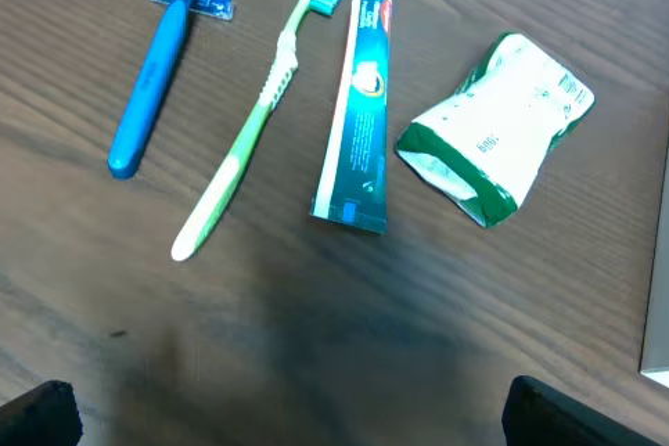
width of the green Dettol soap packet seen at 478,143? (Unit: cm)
4.6 centimetres
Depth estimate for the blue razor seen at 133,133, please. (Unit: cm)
18.7 centimetres
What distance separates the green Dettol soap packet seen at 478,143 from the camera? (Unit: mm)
183 millimetres
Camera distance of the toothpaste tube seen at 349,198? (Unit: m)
0.191 metres
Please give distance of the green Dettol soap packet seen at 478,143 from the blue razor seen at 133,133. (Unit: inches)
5.6 inches
